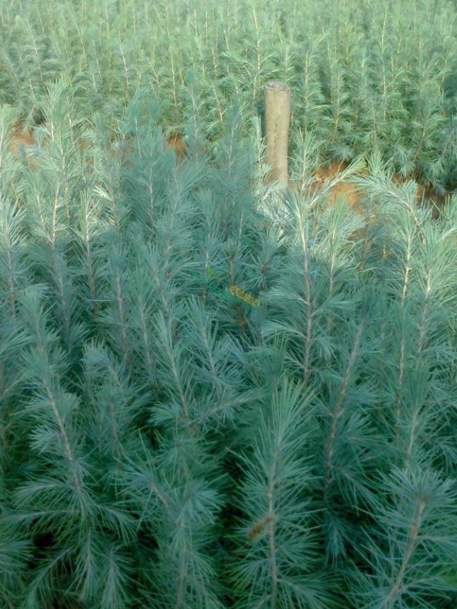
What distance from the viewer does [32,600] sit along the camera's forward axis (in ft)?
5.59

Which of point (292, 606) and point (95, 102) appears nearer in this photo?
point (292, 606)

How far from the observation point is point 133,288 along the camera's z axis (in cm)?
202

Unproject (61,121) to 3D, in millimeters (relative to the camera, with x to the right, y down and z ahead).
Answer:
(-689, -758, 2980)

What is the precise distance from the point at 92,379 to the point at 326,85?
11.5ft

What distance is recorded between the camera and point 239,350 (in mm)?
2071

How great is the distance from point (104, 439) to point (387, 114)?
3.49 m

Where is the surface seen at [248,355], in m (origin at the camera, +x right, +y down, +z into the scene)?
(0.06, 0.14, 2.02)

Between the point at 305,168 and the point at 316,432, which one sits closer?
the point at 316,432

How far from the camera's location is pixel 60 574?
1853 mm

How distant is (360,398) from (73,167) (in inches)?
64.1

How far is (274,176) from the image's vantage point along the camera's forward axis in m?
3.52

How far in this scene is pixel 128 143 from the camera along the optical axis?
315 centimetres

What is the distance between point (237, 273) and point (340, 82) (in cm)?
267

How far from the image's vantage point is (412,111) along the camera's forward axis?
4.73 m

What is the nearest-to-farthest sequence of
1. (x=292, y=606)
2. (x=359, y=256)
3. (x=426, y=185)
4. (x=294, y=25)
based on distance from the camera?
(x=292, y=606), (x=359, y=256), (x=426, y=185), (x=294, y=25)

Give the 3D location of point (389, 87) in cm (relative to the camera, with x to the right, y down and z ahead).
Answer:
(104, -140, 466)

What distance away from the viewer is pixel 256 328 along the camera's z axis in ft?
7.25

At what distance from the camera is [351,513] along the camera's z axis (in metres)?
1.83

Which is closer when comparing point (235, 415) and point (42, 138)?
point (235, 415)

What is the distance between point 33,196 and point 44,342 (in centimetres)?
84

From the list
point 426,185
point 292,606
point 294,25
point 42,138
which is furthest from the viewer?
point 294,25

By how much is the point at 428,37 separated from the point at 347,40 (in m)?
0.56
